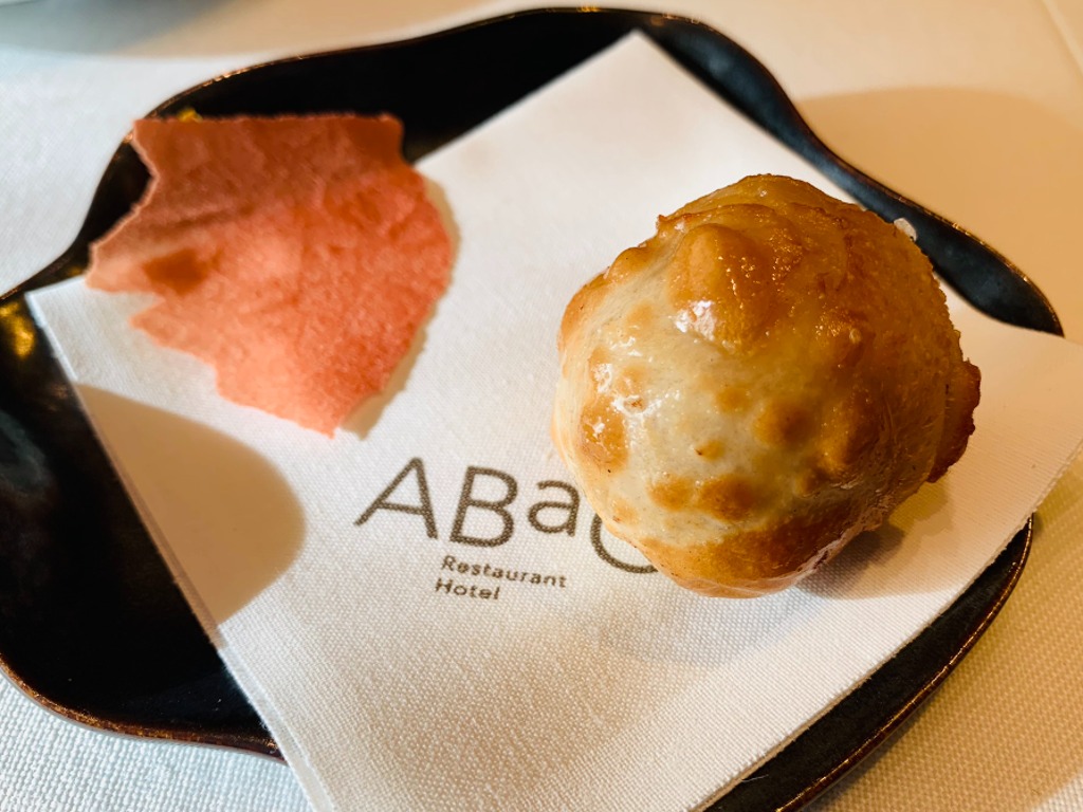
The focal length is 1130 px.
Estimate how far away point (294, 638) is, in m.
0.138
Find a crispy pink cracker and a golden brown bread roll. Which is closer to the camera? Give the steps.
Crispy pink cracker: at (281, 256), depth: about 17.1 cm
Golden brown bread roll: at (760, 387), depth: about 12.0 cm
Comparison: 12.0 < 17.1
Closer: golden brown bread roll
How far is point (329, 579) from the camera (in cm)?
14.3
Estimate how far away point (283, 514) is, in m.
0.149
